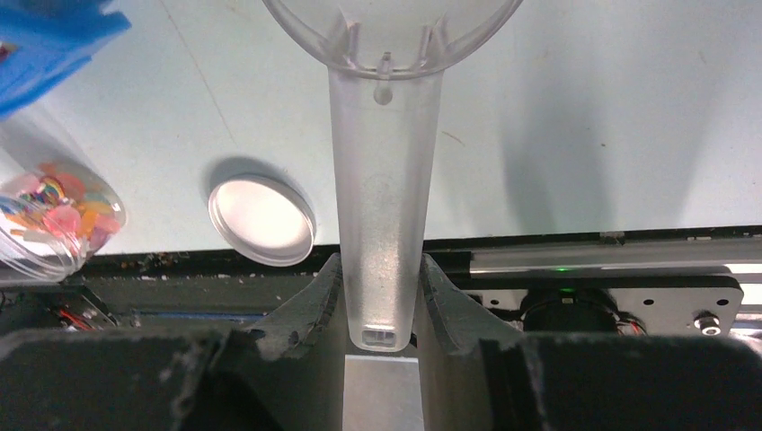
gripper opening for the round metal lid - 8.9 cm
